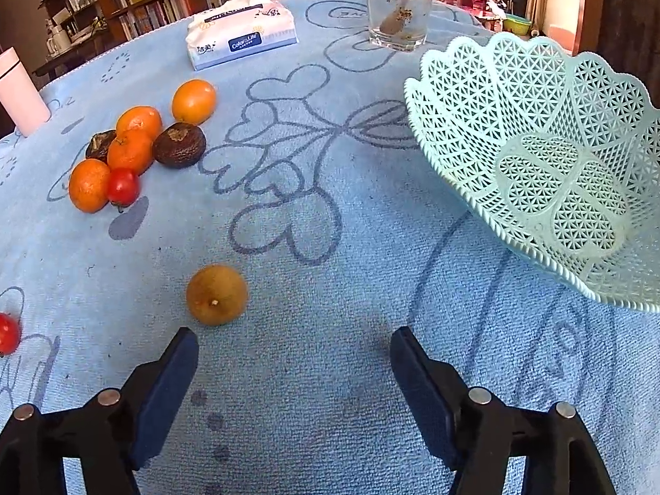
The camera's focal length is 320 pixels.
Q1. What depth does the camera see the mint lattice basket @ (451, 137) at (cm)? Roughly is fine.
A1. 16 cm.

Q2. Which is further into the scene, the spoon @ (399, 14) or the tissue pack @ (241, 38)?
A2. The tissue pack.

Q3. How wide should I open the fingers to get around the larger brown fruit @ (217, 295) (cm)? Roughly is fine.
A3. 3 cm.

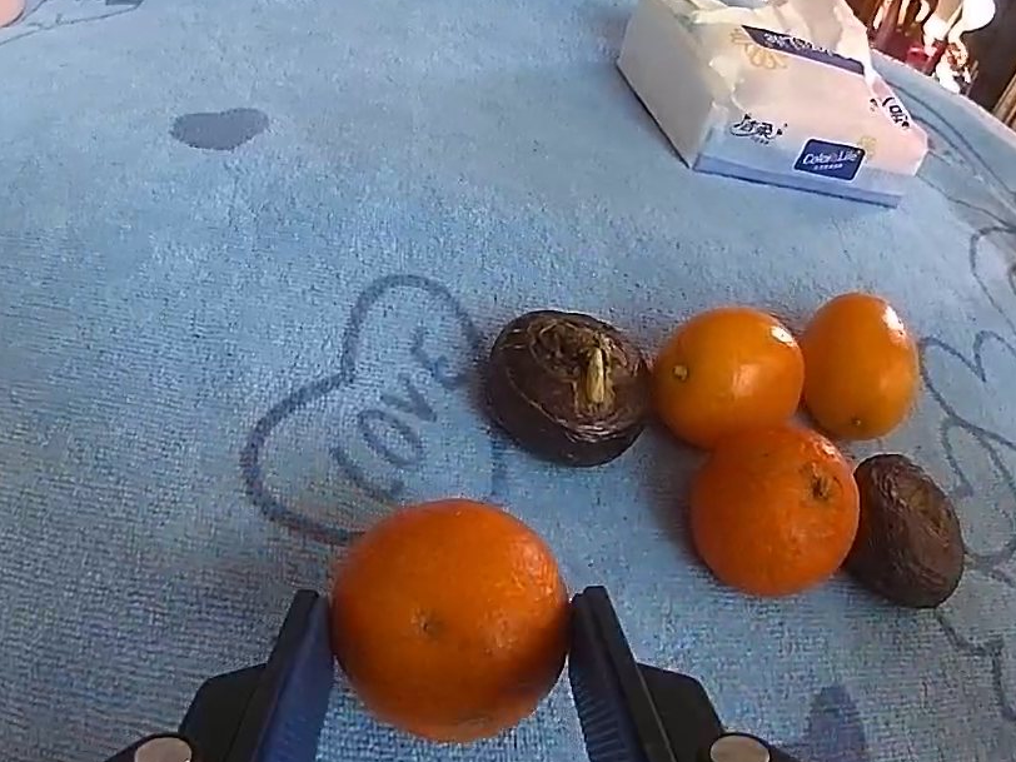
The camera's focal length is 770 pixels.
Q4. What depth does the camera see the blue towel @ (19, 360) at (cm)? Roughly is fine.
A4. 16 cm.

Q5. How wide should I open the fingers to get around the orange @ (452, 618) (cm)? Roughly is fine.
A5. 4 cm.

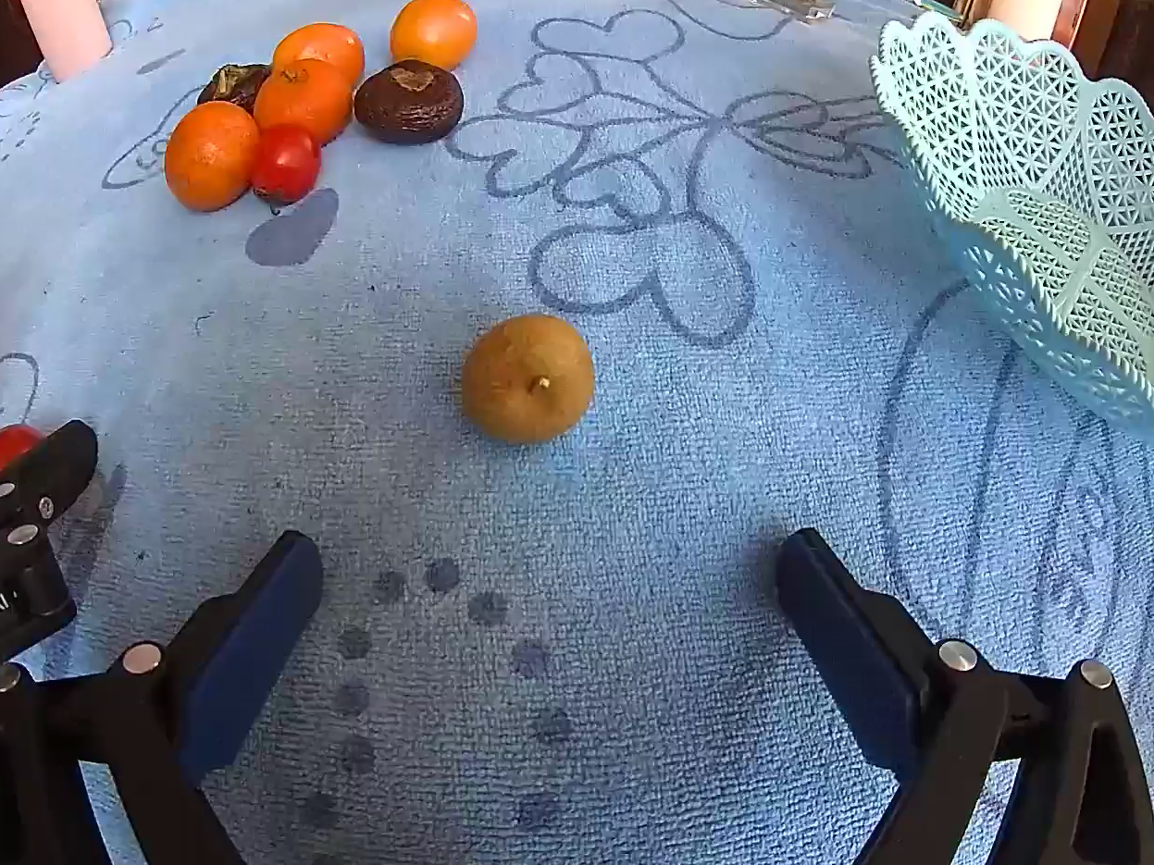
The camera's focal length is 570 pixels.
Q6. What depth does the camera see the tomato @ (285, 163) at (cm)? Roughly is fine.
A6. 16 cm.

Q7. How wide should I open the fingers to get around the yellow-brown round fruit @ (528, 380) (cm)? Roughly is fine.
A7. 3 cm.

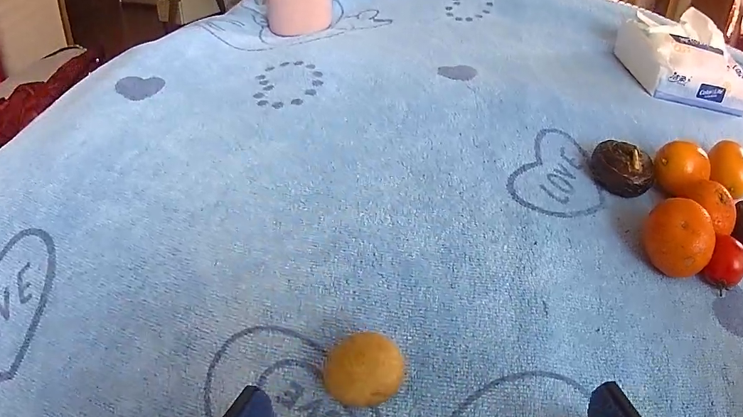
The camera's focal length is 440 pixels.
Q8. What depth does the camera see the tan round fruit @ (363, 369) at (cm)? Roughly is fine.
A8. 14 cm.

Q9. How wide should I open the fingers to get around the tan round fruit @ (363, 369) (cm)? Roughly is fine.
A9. 3 cm.

